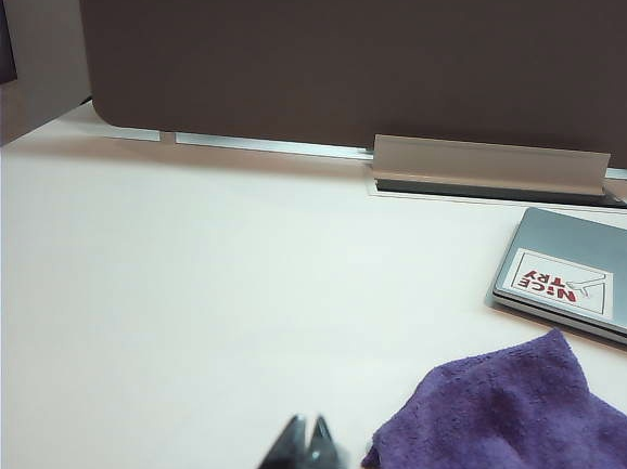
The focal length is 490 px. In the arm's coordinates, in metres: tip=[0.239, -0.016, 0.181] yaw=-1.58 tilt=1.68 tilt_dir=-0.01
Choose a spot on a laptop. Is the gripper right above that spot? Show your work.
Laptop: at (613, 283)
Where the gripper would land: below the image
Error right in the image ~ 0.260 m
Error up in the image ~ 0.339 m
Image right, in the arm's axes = (cos(yaw), sin(yaw)) = (cos(-1.58), sin(-1.58)) = (-0.009, -1.000)
Image up, in the arm's axes = (-sin(yaw), cos(yaw)) = (1.000, -0.009)
Move = error right * image right + error up * image up = 0.260 * (-0.009, -1.000) + 0.339 * (1.000, -0.009) = (0.337, -0.263) m
Target = tip + move = (0.239, -0.016) + (0.337, -0.263) = (0.576, -0.279) m
Distance to move = sqrt(0.337**2 + (-0.263)**2) = 0.427 m
Lined up (within 0.02 m)? 0.427 >= 0.02, so no
